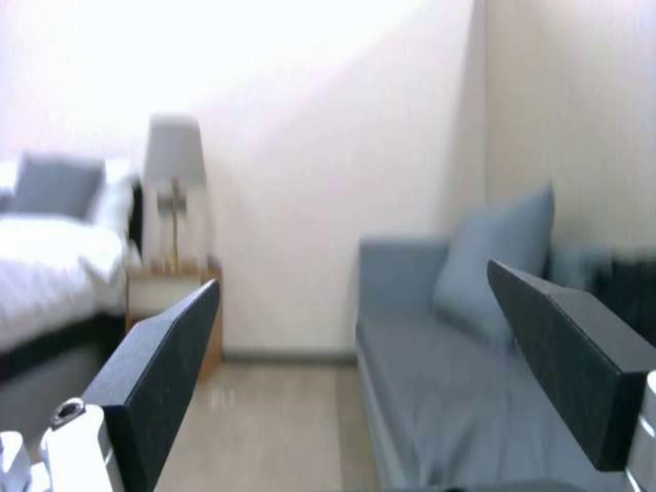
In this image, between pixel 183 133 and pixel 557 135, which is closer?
pixel 557 135

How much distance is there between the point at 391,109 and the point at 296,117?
0.568 m

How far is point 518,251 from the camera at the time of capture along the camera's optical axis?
1.244 metres

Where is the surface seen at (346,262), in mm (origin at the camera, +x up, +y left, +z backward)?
(-86, -107, -2046)

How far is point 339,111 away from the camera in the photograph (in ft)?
6.625

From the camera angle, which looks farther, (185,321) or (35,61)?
(35,61)

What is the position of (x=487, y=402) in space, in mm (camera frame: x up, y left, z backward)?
(-276, -368, -774)

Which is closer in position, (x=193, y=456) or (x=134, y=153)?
(x=193, y=456)

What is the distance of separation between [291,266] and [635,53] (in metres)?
1.641

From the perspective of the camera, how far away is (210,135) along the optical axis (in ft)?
6.609

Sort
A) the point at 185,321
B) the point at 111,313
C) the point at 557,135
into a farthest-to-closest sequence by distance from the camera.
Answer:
the point at 111,313 → the point at 557,135 → the point at 185,321

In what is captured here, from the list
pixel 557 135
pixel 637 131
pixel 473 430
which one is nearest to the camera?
pixel 473 430

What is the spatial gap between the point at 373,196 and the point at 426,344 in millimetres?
963

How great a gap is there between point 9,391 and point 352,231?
5.209ft

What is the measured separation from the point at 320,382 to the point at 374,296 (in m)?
0.459

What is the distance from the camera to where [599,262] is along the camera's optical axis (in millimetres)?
1065

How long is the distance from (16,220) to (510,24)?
96.44 inches

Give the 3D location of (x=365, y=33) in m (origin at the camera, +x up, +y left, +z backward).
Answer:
(0.939, -0.223, -1.999)

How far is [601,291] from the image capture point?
93.6 centimetres

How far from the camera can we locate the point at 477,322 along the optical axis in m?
1.299

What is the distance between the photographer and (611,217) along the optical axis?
1.145m

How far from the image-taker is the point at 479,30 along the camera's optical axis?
6.614 ft

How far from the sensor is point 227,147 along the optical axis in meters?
2.019
